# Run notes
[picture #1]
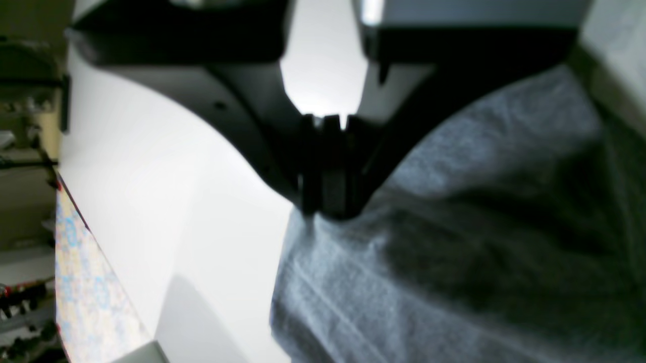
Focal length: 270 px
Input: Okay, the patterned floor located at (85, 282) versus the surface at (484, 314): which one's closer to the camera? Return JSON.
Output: {"estimate": "surface at (484, 314)"}
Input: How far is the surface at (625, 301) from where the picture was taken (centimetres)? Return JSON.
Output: {"estimate_cm": 14.4}
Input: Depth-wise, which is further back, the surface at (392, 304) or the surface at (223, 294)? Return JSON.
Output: {"estimate": "surface at (223, 294)"}
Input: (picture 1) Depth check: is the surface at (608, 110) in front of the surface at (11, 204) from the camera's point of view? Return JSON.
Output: {"estimate": true}
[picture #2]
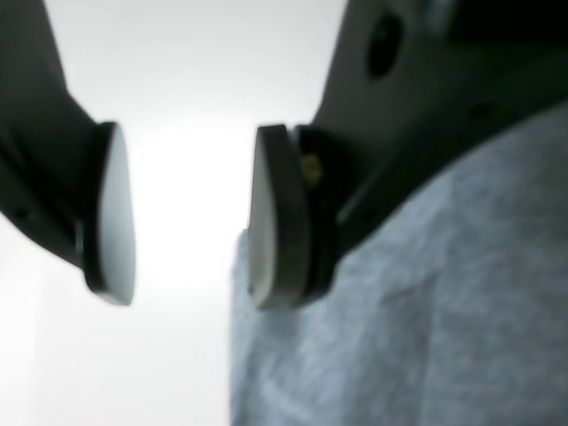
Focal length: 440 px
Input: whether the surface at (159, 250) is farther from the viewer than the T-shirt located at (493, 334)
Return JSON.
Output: {"estimate": true}
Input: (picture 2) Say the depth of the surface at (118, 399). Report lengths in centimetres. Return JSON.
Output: {"estimate_cm": 26.4}
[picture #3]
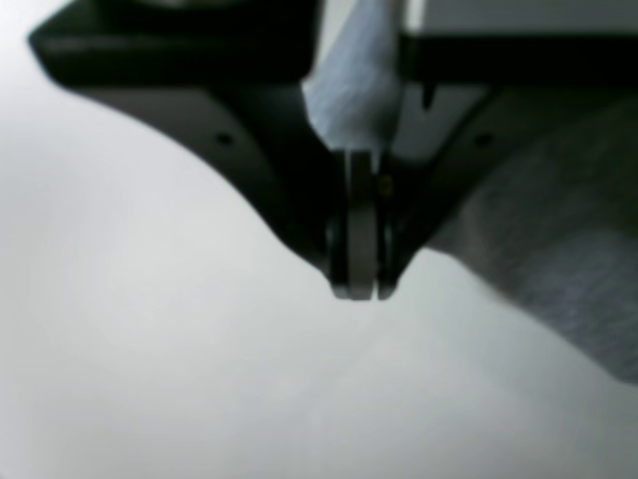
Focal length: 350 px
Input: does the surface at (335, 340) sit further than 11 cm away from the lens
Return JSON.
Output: {"estimate": true}
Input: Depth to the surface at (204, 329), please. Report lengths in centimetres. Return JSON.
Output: {"estimate_cm": 18.7}
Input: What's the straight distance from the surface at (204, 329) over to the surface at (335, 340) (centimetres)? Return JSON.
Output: {"estimate_cm": 6.7}
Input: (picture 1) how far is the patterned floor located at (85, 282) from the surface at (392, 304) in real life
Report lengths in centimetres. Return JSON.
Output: {"estimate_cm": 79.6}
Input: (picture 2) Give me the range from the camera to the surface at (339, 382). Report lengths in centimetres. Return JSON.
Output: {"estimate_cm": 19.2}
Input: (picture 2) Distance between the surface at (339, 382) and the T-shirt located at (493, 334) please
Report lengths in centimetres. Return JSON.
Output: {"estimate_cm": 6.0}
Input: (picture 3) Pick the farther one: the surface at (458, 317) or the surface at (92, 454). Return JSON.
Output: {"estimate": "surface at (92, 454)"}
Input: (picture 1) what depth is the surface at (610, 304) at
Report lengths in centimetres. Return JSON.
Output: {"estimate_cm": 14.8}
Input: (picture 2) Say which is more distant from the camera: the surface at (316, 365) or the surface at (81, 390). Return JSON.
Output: {"estimate": "surface at (81, 390)"}
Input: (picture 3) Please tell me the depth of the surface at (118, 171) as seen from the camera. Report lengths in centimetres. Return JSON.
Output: {"estimate_cm": 17.1}
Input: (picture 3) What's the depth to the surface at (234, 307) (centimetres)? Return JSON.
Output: {"estimate_cm": 18.3}
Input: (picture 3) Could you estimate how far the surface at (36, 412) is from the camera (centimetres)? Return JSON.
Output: {"estimate_cm": 20.3}
